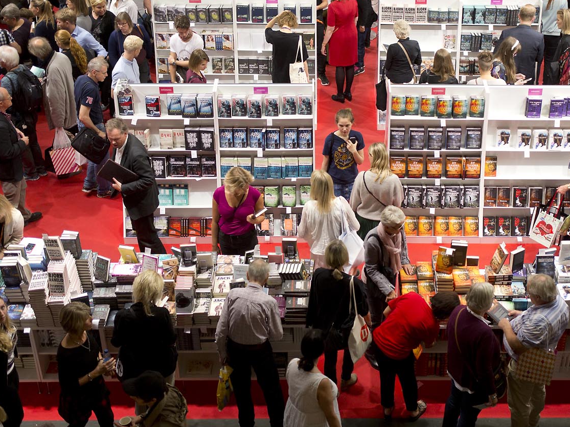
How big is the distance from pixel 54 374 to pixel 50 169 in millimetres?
4096

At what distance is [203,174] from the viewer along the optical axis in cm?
848

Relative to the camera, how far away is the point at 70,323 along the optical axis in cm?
511

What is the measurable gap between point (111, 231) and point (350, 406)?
368 cm

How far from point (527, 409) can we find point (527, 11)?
5481mm

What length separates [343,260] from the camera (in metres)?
5.67

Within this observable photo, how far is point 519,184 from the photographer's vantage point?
8.43 meters

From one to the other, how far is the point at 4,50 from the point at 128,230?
7.69 ft

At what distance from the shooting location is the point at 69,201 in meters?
9.53

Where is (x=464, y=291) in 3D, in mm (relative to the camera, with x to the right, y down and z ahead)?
(1426, 623, 6423)

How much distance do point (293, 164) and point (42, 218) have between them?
2899 millimetres

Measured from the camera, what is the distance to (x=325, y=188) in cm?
662

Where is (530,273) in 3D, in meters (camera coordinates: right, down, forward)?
(1.95, 0.48, 6.39)

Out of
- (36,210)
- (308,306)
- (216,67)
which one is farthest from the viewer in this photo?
(216,67)

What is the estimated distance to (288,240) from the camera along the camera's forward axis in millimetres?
6810

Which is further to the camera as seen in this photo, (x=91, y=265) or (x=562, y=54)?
(x=562, y=54)

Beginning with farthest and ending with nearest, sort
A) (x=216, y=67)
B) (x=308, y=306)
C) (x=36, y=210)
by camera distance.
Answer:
(x=216, y=67) > (x=36, y=210) > (x=308, y=306)

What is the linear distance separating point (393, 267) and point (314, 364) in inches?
66.9

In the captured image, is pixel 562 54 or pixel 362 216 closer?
pixel 362 216

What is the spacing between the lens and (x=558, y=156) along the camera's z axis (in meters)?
8.35

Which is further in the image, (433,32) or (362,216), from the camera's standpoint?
(433,32)

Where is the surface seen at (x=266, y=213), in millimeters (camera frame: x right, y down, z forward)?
(-188, -4, 8656)

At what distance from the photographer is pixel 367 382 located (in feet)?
22.1
